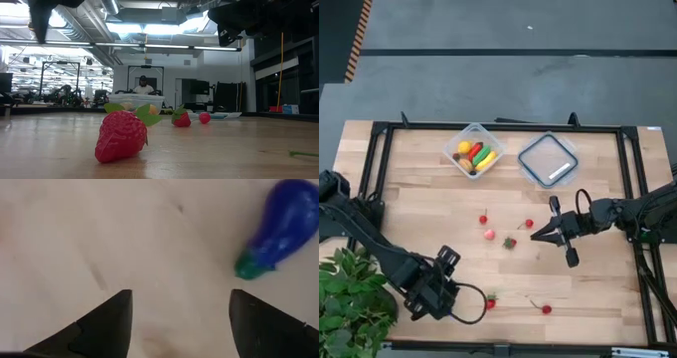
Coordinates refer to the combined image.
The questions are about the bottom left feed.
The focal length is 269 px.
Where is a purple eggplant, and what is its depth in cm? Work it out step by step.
Position in the image: (284, 225)
Edges: (266, 272), (308, 181)
Apparent size = sqrt((308 - 266)**2 + (272 - 181)**2) = 100 px
Actual size ~ 5.8 cm
Distance from the camera = focal length * actual size / apparent size = 269 * 5.8 / 100 = 15.6 cm
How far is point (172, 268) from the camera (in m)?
0.21
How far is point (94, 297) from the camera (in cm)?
22.6
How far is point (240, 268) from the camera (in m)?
0.18
